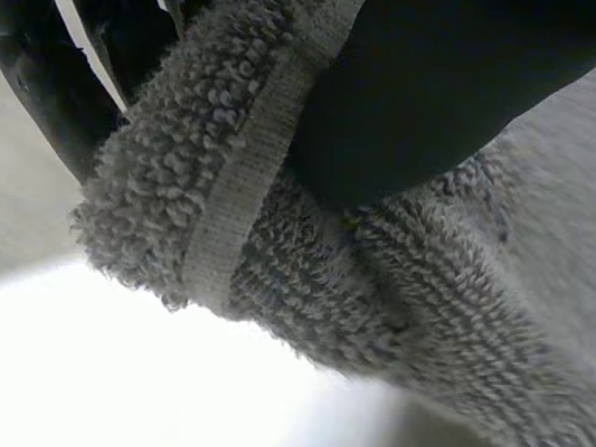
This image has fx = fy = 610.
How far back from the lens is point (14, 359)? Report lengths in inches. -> Approximately 19.5 inches.
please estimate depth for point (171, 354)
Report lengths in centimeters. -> The depth is 44.8 centimeters.
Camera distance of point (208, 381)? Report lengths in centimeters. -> About 40.4 centimeters.
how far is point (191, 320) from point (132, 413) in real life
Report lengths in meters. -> Roughly 0.118 meters.
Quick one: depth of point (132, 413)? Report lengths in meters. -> Point (132, 413) sits about 0.386 meters away.
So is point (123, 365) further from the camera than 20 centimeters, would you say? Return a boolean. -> true
